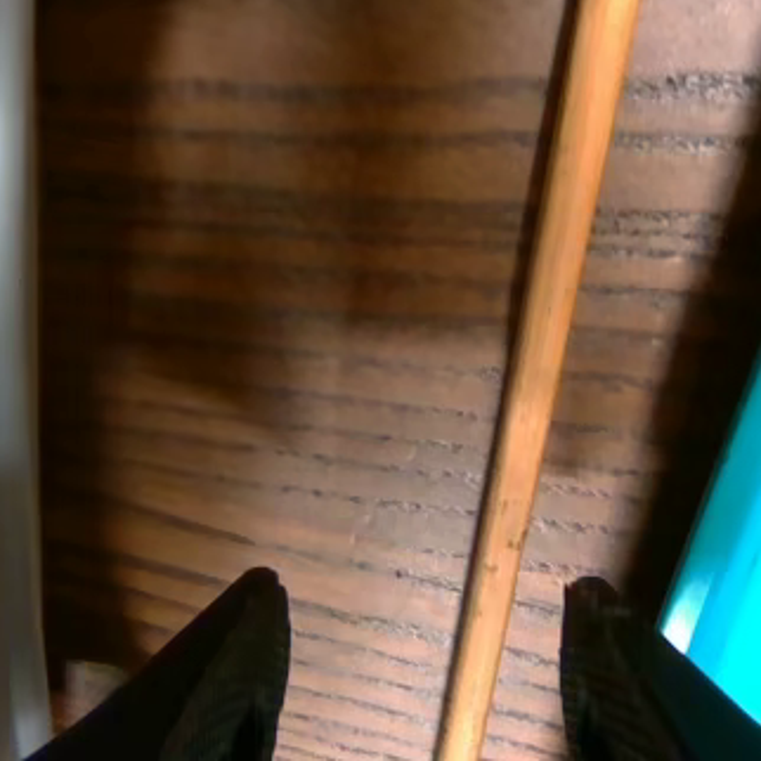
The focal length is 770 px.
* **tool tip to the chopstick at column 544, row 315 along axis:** 2.4 centimeters
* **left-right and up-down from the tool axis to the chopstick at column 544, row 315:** 1.7 centimeters to the right / 2.9 centimeters up
